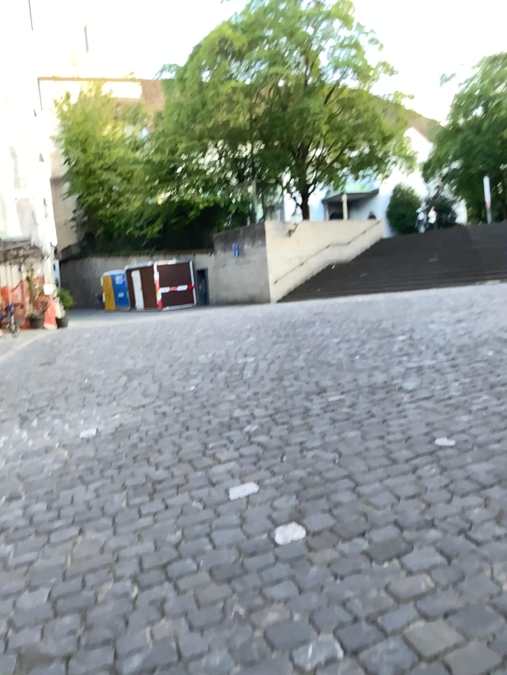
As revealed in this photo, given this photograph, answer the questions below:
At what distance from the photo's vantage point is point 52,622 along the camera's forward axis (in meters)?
2.12

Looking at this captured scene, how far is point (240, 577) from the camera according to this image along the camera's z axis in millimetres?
2262

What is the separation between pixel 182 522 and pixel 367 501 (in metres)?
0.93

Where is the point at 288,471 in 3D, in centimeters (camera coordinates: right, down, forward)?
(21, 83, 328)

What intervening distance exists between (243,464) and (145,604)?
1396 millimetres

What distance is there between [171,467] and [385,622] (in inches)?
78.4

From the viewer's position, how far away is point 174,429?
175 inches

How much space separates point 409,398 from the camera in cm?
456

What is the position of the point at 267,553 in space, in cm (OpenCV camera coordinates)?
(6, 96, 241)

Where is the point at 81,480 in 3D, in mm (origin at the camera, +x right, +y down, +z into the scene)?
(-1101, 969, 3625)

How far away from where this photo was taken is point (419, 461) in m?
3.17

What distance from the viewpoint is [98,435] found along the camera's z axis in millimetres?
4727

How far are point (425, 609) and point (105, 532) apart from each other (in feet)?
5.25

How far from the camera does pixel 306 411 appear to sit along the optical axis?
454 centimetres

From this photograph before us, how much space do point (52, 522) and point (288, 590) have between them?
150cm

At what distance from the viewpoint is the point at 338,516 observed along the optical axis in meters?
2.65

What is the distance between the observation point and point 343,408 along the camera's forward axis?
14.8 ft
